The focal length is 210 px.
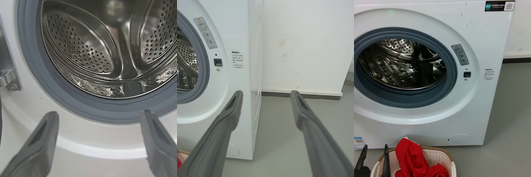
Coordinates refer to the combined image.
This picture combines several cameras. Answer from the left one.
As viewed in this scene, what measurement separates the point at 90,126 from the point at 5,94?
0.576 ft

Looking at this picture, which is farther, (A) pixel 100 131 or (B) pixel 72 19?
(B) pixel 72 19

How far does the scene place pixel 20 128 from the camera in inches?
16.70

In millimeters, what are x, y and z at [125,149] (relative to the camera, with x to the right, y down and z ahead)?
(80, 134, 447)

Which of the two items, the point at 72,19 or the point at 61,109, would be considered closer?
the point at 61,109

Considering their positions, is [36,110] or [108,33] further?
[108,33]

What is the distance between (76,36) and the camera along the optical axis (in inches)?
29.44

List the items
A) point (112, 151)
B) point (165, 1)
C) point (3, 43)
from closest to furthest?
point (3, 43) < point (112, 151) < point (165, 1)

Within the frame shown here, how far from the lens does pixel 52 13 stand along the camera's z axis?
2.378 ft

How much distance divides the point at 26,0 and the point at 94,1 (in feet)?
1.286

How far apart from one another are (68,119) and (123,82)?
0.402m

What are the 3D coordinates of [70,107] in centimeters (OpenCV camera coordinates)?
(-3.7, 3.8, 41.4)

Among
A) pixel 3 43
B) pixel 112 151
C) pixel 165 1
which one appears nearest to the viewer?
pixel 3 43

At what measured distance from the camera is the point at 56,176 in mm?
483

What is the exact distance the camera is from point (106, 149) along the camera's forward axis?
451 mm

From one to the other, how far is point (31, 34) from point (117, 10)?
417 millimetres

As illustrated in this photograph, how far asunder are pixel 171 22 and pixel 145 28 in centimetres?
8.7

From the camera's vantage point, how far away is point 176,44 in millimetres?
712

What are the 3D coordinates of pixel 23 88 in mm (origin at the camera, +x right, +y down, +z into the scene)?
(-122, 1, 404)

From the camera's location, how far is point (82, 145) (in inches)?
17.76

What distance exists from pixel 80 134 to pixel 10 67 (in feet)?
0.626

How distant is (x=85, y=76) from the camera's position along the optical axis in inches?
31.61

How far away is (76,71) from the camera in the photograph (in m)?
0.801
